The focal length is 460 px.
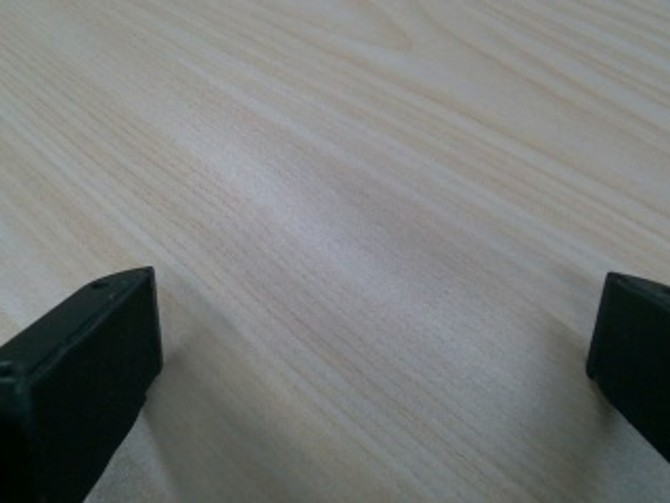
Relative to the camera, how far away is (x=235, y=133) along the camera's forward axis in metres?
0.128

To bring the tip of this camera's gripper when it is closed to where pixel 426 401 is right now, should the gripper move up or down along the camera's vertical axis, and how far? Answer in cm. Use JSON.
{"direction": "down", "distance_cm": 2.5}

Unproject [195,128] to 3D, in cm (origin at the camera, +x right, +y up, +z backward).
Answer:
(-4.0, 3.5, -12.8)

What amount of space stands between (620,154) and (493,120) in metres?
0.035

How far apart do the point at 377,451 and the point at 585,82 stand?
0.122 m

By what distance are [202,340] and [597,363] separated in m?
0.085

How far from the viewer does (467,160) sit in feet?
0.408

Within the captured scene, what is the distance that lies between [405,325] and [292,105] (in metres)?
0.072

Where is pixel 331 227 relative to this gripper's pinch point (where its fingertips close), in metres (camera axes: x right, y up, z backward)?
(-0.008, 0.013, -0.002)

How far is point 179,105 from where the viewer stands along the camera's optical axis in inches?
5.21

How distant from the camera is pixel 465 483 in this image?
89mm

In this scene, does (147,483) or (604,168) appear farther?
(604,168)

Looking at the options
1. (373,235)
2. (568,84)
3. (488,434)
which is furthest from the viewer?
(568,84)

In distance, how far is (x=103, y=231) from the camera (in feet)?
0.372

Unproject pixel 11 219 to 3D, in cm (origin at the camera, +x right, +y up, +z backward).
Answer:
(-8.3, 0.8, -11.5)

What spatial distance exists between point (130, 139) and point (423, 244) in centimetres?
8.6

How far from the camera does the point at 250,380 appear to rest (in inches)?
3.85

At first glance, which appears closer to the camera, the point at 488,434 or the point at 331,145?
the point at 488,434

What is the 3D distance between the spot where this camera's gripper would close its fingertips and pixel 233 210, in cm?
3.7

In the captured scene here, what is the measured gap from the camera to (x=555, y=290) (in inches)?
4.24

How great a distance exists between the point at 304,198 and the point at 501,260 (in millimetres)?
51

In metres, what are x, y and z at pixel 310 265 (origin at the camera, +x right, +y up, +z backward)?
(-0.006, -0.003, -0.110)

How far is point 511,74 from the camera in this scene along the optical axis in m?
0.139

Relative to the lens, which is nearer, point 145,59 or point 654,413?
point 654,413

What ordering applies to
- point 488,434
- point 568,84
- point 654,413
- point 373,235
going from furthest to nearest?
point 568,84, point 373,235, point 488,434, point 654,413

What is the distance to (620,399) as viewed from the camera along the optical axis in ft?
0.266

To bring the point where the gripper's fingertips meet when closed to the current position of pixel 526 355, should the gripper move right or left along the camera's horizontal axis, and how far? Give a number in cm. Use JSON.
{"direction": "right", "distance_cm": 3.5}
